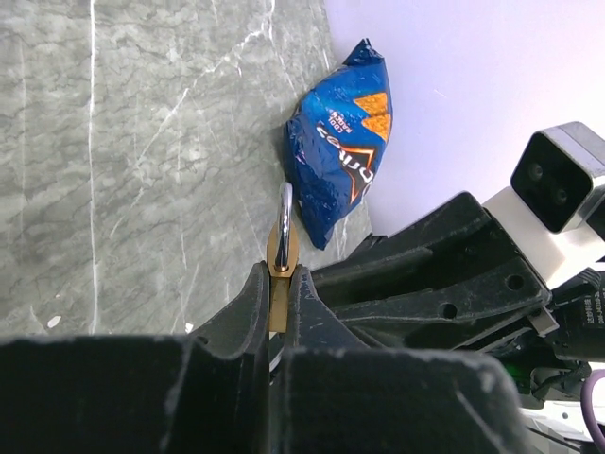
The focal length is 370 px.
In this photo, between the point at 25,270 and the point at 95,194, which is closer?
the point at 25,270

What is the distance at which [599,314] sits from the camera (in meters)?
0.214

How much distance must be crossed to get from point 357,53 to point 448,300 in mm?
487

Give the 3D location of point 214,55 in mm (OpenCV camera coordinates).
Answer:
(-85, -171, 361)

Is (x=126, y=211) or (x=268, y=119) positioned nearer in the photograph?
(x=126, y=211)

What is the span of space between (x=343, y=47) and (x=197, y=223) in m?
0.425

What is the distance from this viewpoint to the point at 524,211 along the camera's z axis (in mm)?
194

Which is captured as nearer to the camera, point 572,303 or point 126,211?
point 572,303

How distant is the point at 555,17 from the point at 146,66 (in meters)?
0.514

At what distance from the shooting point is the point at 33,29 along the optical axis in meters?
0.228

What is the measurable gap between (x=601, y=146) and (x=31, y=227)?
1.014 feet

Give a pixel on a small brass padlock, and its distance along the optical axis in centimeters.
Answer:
[282, 256], 13.0 centimeters

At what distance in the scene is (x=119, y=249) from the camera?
26.5cm

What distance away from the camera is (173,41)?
0.319 metres

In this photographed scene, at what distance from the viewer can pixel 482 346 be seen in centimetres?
18.9

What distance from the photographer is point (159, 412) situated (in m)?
0.031

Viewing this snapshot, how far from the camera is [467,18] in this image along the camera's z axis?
0.525 metres

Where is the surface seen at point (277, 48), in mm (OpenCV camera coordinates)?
(-29, -223, 455)
